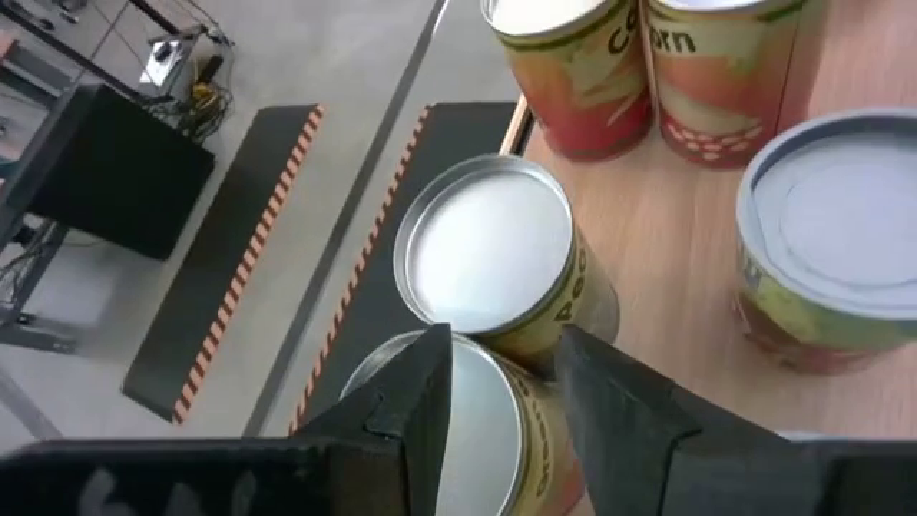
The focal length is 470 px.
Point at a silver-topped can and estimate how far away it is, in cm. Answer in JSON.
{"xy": [497, 270], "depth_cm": 15.6}
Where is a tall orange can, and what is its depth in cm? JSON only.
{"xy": [570, 42], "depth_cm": 19.1}
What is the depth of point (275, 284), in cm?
179.4
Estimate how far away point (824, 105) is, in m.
0.222
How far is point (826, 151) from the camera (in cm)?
14.1
